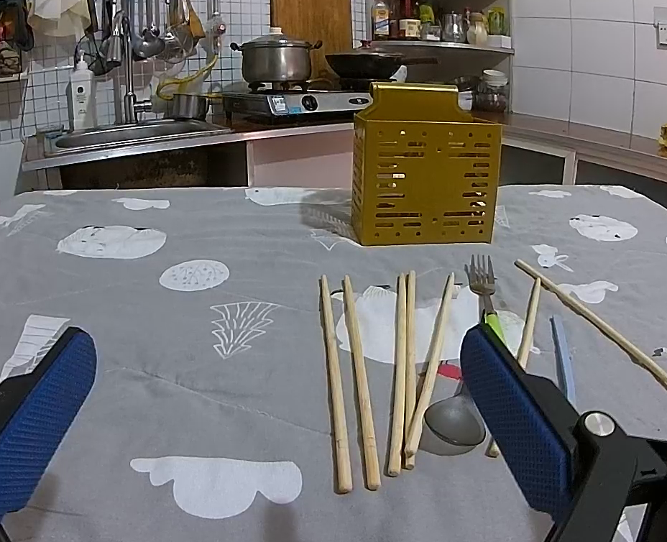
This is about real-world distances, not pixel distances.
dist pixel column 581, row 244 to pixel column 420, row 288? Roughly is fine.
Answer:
24 cm
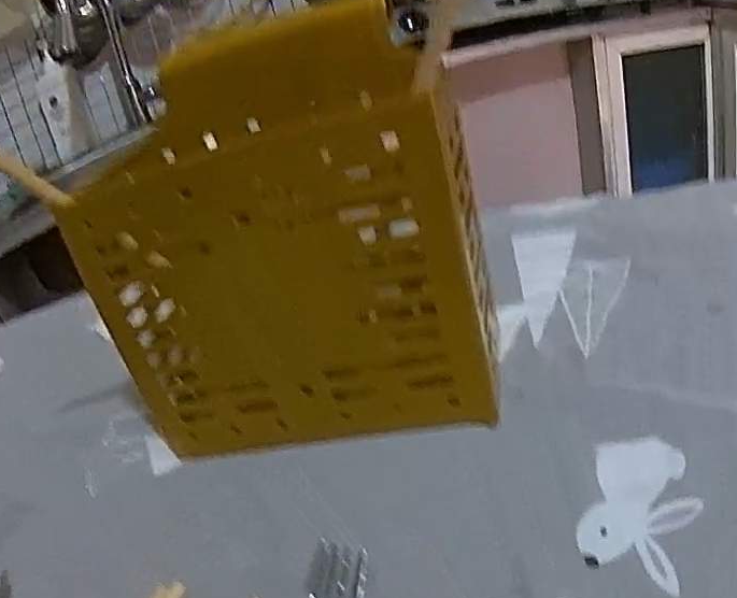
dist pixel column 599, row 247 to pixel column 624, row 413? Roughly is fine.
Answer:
13 cm
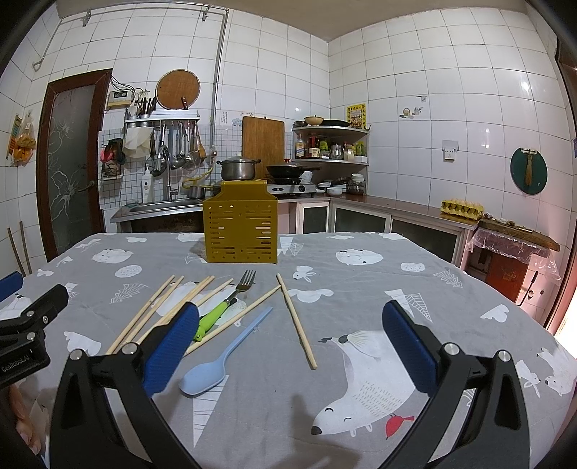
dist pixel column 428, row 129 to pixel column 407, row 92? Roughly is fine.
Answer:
41 cm
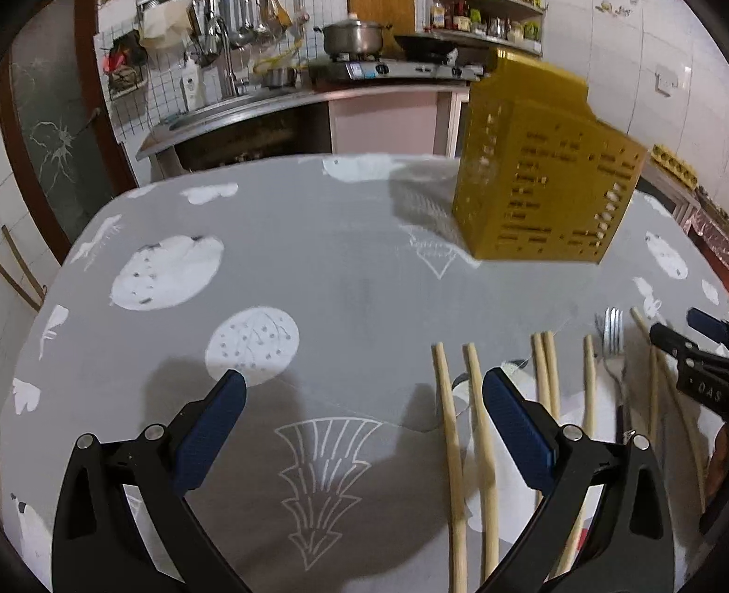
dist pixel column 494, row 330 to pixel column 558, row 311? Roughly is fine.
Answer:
6 cm
